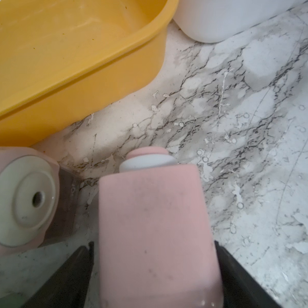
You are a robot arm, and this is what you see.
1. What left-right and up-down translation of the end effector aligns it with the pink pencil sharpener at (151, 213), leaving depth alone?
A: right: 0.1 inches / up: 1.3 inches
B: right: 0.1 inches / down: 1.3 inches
A
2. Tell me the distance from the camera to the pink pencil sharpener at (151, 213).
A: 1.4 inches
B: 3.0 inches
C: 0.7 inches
B
